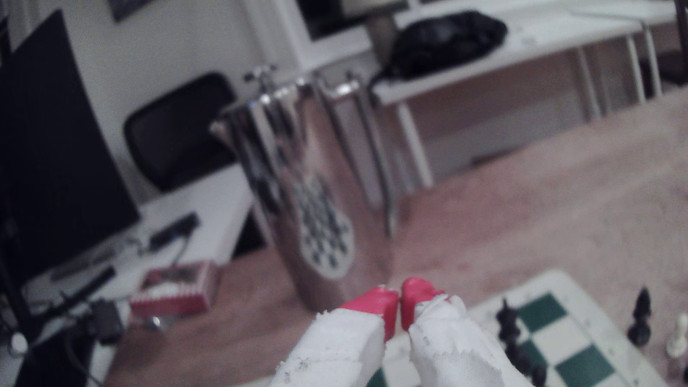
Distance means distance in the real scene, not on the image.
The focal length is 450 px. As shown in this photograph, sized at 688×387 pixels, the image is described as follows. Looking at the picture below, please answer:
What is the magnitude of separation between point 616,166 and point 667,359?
0.31 metres

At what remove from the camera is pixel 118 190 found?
1.657 feet

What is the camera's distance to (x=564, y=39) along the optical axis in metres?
0.88

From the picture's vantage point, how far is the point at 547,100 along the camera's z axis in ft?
3.84

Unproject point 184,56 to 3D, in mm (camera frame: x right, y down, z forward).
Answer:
(-620, -511, 1357)

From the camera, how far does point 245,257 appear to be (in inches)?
21.74

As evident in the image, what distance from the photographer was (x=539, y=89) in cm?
115.5

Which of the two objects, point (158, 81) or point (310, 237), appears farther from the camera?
point (158, 81)

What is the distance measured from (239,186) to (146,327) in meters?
0.36

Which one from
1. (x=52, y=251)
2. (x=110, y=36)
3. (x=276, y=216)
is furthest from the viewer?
(x=110, y=36)

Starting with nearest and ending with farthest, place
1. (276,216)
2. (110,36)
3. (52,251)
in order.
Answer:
(276,216) < (52,251) < (110,36)

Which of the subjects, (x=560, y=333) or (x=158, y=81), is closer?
(x=560, y=333)

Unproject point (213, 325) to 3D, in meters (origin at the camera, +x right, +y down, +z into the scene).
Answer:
(-0.158, 0.132, 0.434)

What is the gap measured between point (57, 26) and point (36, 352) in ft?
1.51

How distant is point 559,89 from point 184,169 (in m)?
1.21

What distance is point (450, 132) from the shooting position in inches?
46.84

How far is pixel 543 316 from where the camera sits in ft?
0.99

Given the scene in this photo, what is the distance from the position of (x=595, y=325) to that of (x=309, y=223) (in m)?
0.24

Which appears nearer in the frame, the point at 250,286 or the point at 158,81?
the point at 250,286

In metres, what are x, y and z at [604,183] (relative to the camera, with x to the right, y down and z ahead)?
(0.274, -0.022, 0.430)

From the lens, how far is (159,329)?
447 millimetres

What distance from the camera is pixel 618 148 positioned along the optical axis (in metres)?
0.49

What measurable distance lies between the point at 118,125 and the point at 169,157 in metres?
0.33
